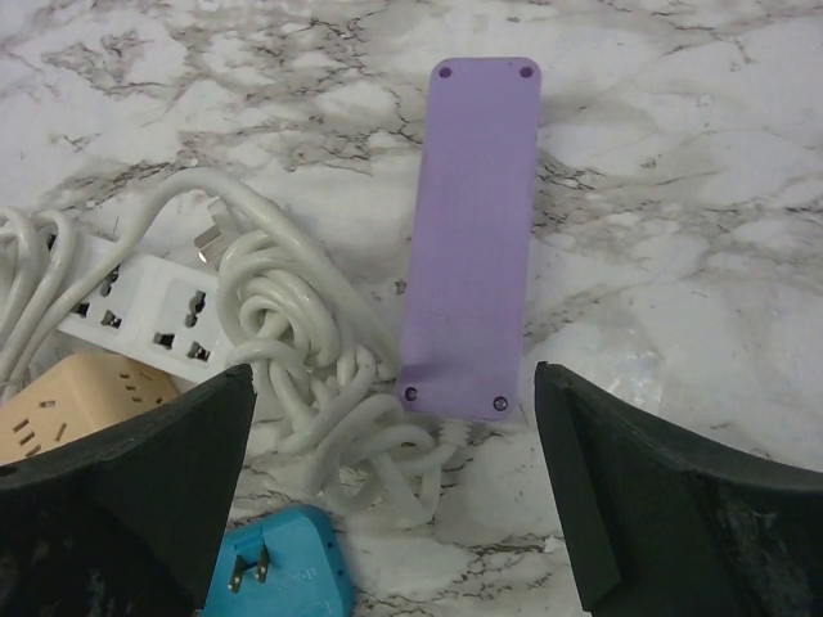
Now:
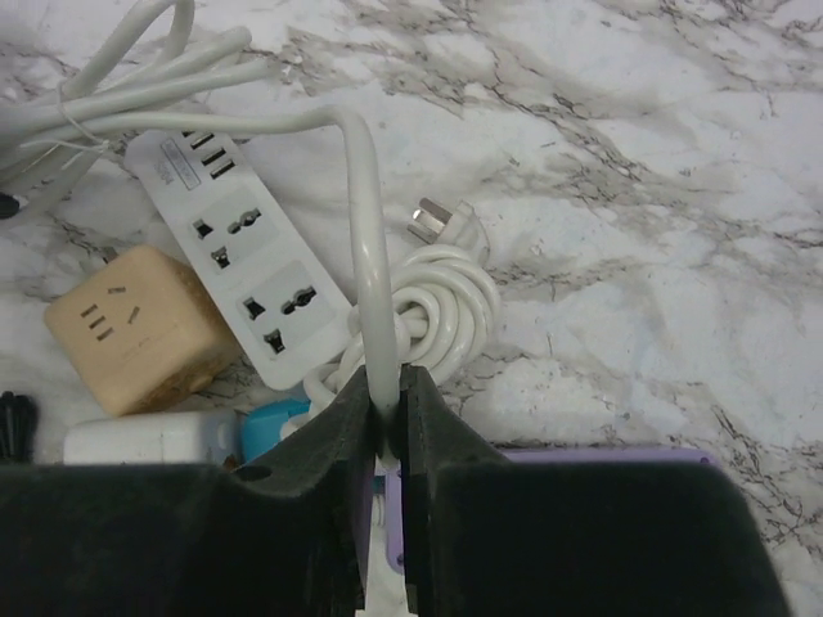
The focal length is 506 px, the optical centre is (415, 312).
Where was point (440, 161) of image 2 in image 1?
[356, 229]
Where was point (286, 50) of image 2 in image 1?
[180, 156]
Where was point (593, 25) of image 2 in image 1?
[499, 25]
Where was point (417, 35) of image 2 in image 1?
[307, 98]
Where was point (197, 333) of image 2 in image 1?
hidden
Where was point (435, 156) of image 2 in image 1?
[350, 225]
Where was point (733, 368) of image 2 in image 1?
[769, 395]
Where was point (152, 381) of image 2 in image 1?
hidden
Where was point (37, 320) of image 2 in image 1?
out of view
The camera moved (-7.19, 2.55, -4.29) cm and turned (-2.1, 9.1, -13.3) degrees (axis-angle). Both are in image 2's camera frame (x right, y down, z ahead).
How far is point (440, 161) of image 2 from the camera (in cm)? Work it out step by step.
In image 1: (356, 229)
Lens distortion: small
Without the rotation = (356, 229) rotated by (2.1, -9.1, 13.3) degrees = (296, 186)
Disparity in x = 296 - 440 = -144 px
Pixels from centre = 296 - 415 = -119 px
Depth = (focal length * move right - pixels from centre * move ahead) / disparity = (506 * (-7.19) - (-119) * (-4.29)) / (-144) = (-3638.14 - 510.51) / (-144) = -4148.65 / (-144) = 28.8 cm
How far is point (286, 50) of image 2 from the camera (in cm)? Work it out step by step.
In image 1: (180, 156)
Lens distortion: small
Without the rotation = (180, 156) rotated by (2.1, -9.1, 13.3) degrees = (121, 56)
Disparity in x = 121 - 286 = -165 px
Pixels from centre = 121 - 415 = -294 px
Depth = (focal length * move right - pixels from centre * move ahead) / disparity = (506 * (-7.19) - (-294) * (-4.29)) / (-165) = (-3638.14 - 1261.26) / (-165) = -4899.4 / (-165) = 29.7 cm
